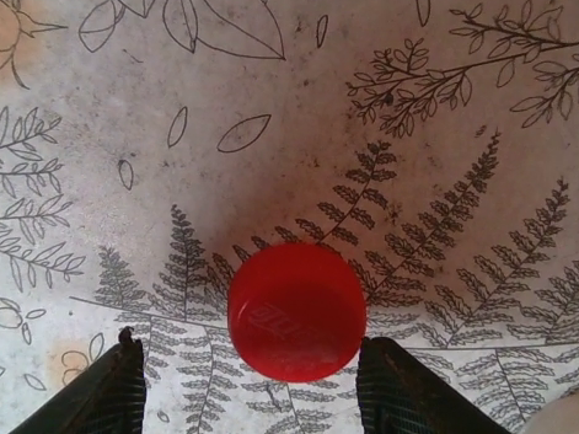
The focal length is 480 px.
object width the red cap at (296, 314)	28 millimeters
